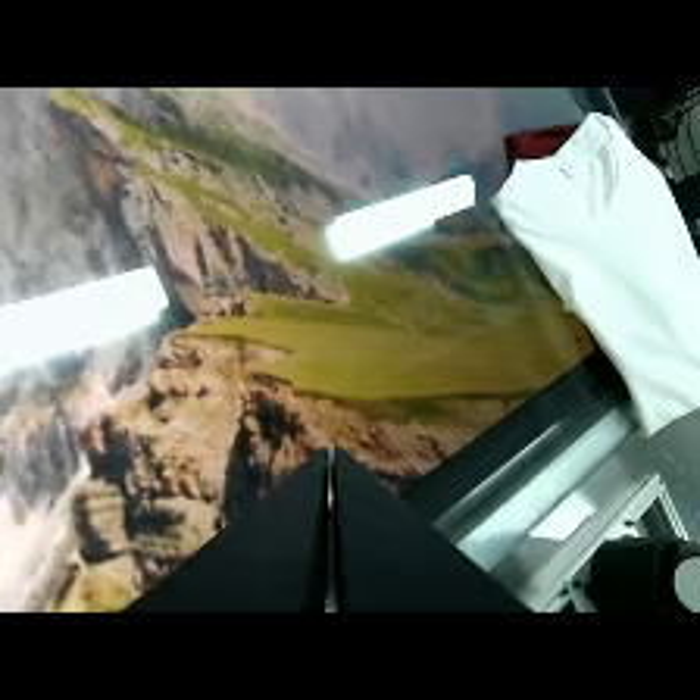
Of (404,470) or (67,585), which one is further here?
(404,470)

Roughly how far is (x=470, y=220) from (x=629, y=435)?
0.343 metres

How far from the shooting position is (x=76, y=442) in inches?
20.75

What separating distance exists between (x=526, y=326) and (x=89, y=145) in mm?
527

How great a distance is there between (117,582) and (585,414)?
60.8 centimetres

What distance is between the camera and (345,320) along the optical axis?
71.2 cm

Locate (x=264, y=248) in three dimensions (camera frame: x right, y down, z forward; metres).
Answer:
(-0.056, -0.102, 0.676)

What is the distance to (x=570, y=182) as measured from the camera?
0.937 meters

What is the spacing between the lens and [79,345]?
54.7cm

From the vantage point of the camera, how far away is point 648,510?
0.915 metres

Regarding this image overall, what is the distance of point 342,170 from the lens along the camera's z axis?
76.5 centimetres

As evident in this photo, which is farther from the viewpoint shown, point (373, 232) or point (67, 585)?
point (373, 232)

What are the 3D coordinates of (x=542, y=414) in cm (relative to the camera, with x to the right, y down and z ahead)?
(24.6, 5.9, 85.6)

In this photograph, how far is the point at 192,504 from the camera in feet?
1.862

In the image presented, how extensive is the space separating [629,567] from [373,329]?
0.346 meters

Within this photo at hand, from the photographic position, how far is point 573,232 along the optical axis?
92.7cm

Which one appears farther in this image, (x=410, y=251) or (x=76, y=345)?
(x=410, y=251)

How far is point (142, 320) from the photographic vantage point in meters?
0.580

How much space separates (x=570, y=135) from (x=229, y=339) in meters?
0.604

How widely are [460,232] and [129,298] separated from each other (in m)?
0.422

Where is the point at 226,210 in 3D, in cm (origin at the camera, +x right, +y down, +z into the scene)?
(-8.8, -13.3, 66.1)
